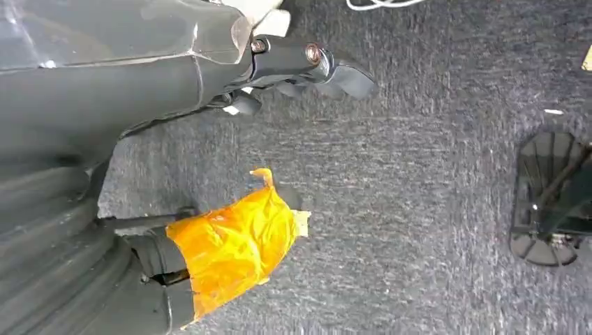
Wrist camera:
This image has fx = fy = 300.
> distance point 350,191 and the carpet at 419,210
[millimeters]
148mm
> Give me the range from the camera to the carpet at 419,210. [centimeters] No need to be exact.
61cm
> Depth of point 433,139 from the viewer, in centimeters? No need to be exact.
60cm
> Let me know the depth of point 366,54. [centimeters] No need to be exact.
64cm
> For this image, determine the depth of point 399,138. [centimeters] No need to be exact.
62cm
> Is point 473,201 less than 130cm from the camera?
yes
